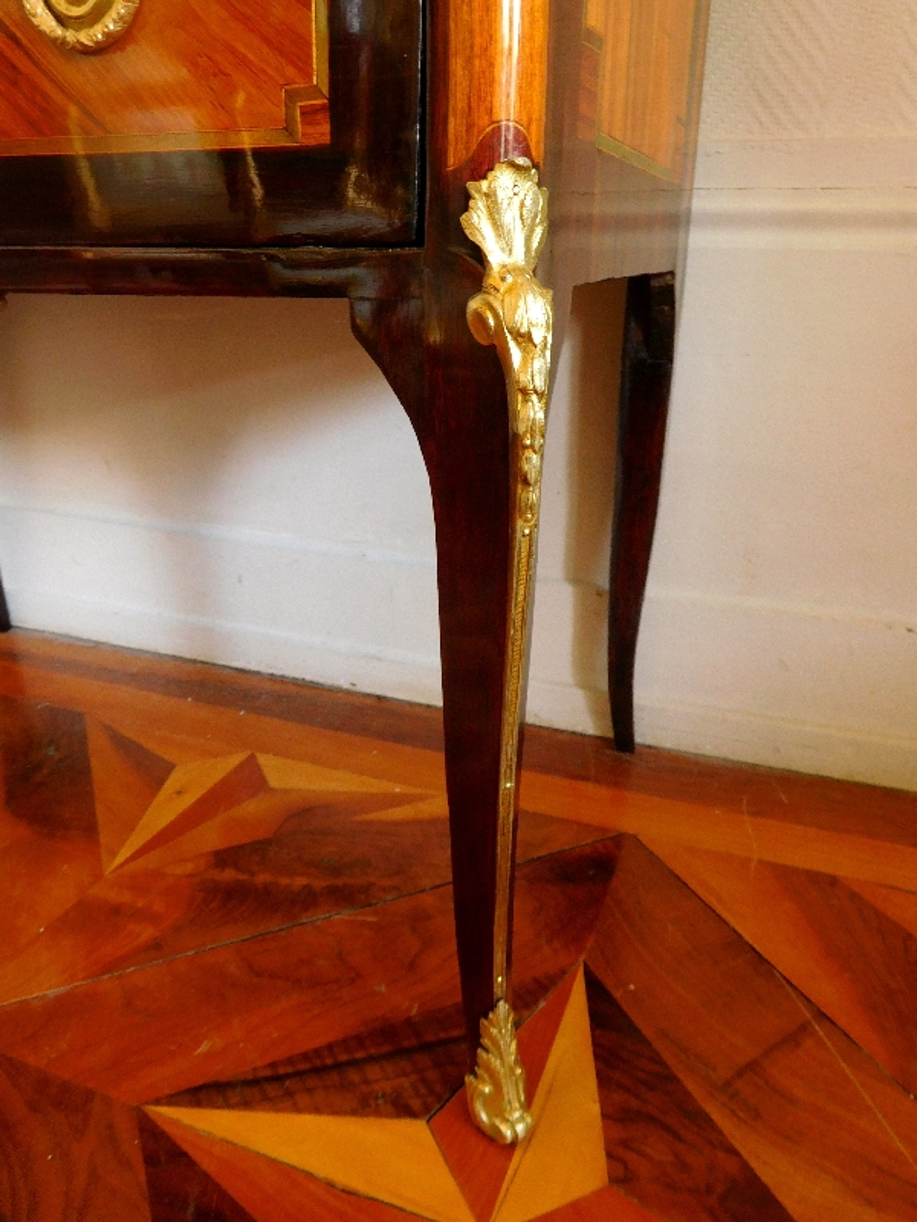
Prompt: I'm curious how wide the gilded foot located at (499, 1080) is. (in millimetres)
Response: I'd estimate 30mm.

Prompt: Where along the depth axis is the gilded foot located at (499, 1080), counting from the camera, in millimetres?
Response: It's about 558mm away.

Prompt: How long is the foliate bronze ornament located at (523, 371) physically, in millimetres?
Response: It measures roughly 371mm.

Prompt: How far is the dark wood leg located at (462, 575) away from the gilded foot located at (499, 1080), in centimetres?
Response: The distance is about 25.9cm.

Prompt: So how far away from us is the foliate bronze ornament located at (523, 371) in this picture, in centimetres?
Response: About 43.5cm from the camera.

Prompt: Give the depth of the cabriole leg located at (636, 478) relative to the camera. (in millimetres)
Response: Estimated at 837mm.

